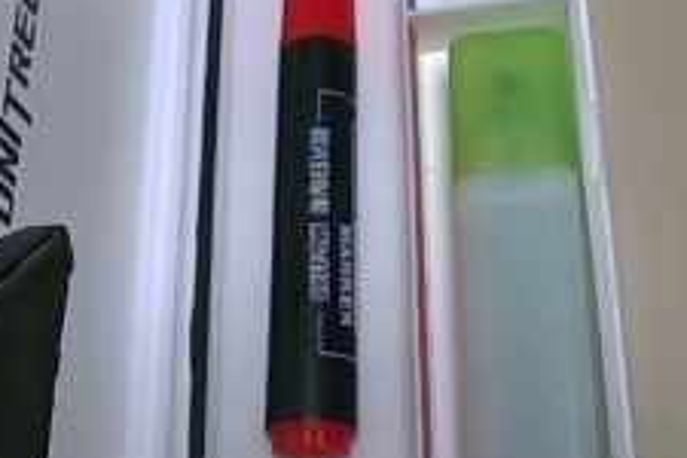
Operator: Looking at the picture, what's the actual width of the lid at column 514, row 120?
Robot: 2.6 cm
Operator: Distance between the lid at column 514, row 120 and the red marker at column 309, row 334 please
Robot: 6.2 cm
